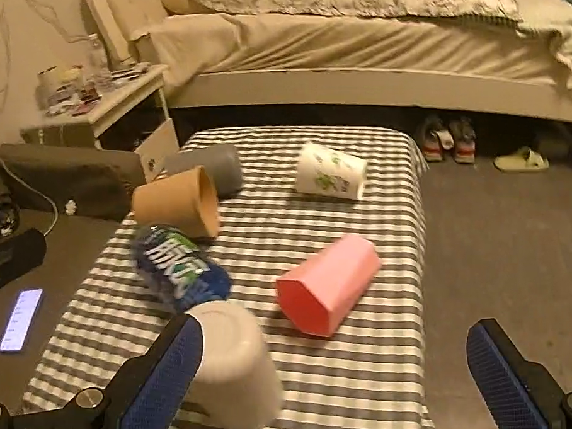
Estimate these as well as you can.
To end up at the white printed cup at (331, 171), does the pink faceted cup at (327, 283) have to move farther from the camera or closer to it?
farther

if the fingers only open to 0.15 meters, is the white printed cup at (331, 171) narrow enough for them?
Yes.

Is the pink faceted cup at (327, 283) narrow enough for a 0.03 meters grip?
No.

